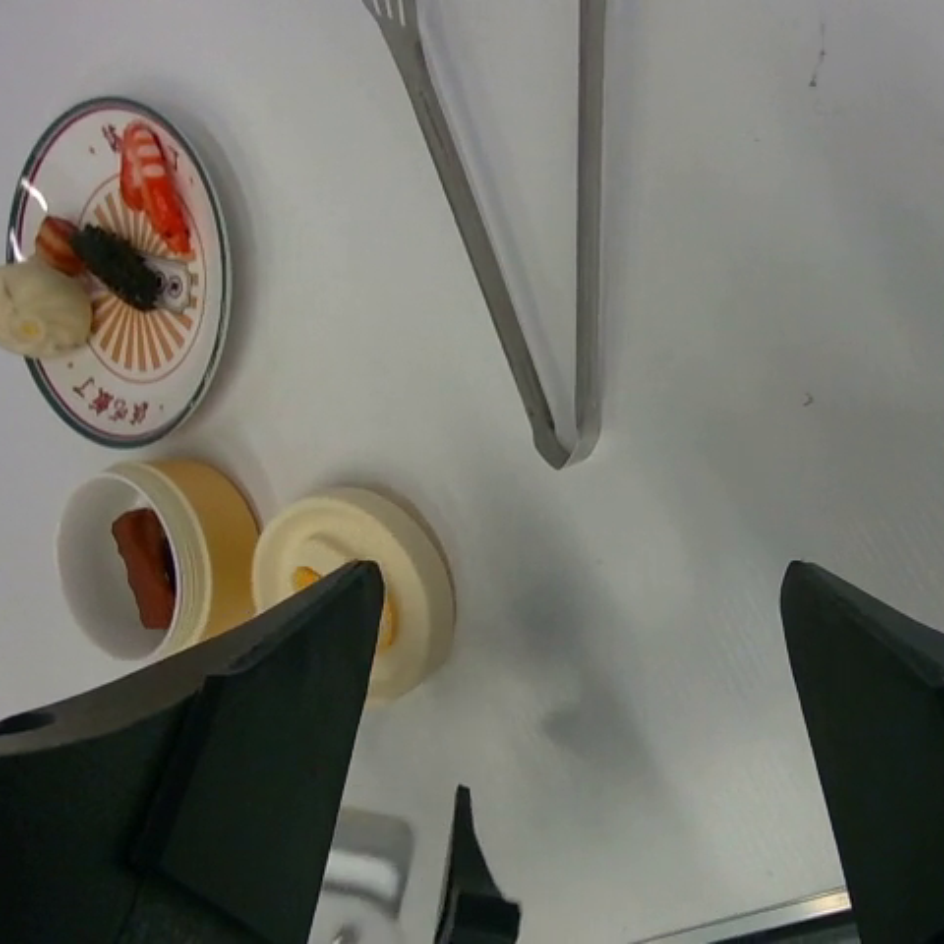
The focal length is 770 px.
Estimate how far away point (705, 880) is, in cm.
34.9
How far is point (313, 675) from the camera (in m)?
0.114
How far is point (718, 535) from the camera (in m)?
0.328
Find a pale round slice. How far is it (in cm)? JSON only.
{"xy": [30, 307], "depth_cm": 44.2}
